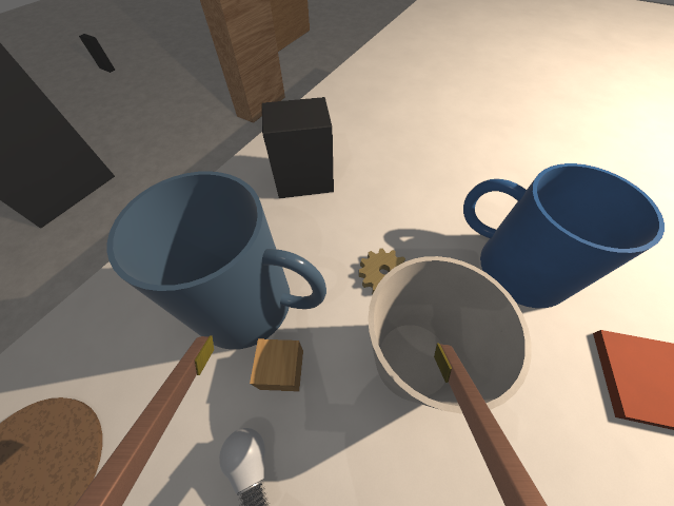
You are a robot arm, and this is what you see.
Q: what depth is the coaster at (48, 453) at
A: roughly 7.7 inches
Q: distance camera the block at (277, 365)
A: roughly 7.8 inches
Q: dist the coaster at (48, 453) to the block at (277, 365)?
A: roughly 6.4 inches
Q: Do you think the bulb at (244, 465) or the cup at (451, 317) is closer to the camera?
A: the bulb
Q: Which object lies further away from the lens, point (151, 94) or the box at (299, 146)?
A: point (151, 94)
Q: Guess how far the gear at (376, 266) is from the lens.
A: roughly 10.4 inches
